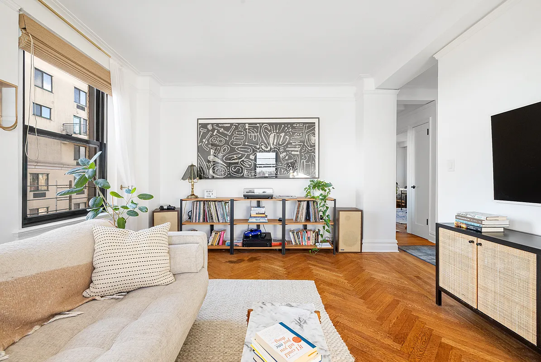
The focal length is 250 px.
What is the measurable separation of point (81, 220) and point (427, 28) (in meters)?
4.07

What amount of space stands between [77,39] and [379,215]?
4215 millimetres

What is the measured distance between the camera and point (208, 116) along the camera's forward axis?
3.98 meters

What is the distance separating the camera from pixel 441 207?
256 cm

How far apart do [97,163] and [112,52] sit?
1.34 meters

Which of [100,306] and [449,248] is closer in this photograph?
[100,306]

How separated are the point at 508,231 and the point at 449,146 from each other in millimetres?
956

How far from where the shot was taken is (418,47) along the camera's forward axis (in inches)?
104

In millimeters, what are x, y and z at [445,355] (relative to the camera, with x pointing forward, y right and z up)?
(1534, 1075, -1074)

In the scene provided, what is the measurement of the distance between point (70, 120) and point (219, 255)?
7.71 feet

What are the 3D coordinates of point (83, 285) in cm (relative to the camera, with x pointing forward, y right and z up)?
(143, -108, -60)

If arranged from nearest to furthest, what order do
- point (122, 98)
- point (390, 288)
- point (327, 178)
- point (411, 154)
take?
point (390, 288)
point (122, 98)
point (327, 178)
point (411, 154)

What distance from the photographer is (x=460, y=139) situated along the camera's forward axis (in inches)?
90.8

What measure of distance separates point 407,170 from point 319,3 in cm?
400

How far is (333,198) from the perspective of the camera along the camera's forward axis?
3861mm

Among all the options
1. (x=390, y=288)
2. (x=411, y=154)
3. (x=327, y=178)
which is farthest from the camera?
(x=411, y=154)

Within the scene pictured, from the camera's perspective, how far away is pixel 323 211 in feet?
11.7

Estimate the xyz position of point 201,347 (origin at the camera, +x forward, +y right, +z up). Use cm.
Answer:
(156, -43, -104)

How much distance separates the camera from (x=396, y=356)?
59.8 inches

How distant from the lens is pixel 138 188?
3.47 metres

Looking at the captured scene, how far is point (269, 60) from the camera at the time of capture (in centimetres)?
315

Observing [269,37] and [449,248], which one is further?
[269,37]

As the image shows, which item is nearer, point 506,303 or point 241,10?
point 506,303
